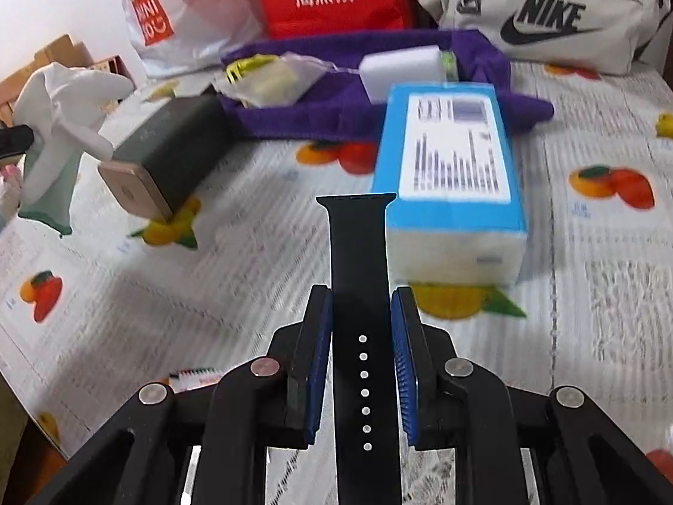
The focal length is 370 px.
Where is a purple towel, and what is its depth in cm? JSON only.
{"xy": [335, 111], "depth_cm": 32.7}
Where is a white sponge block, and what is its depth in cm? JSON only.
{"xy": [412, 65], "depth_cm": 32.6}
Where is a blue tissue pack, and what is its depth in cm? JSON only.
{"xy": [455, 216], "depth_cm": 18.9}
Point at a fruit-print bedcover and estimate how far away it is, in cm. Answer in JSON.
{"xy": [640, 297], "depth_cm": 18.6}
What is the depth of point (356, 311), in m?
0.120
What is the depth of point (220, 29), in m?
0.502
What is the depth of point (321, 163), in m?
0.327
